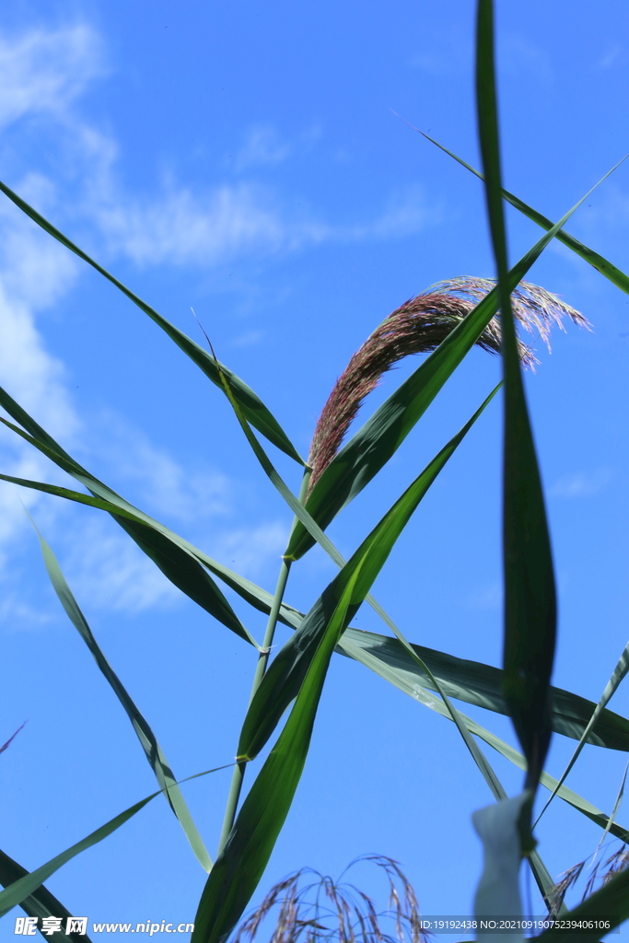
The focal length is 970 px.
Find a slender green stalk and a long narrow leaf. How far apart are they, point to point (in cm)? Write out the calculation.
Slender green stalk: pixel (261, 674), depth ≈ 70.4 cm
Long narrow leaf: pixel (407, 405), depth ≈ 65.7 cm
Offset in the image plane ≈ 21.8 cm
Depth offset = 70.4 − 65.7 = 4.7 cm
Straight-line distance = √(offset in the image plane² + depth offset²) = √(21.8² + 4.7²) = 22.3 cm
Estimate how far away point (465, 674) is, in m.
0.67
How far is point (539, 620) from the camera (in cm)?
27.7
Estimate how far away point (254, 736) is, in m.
0.63
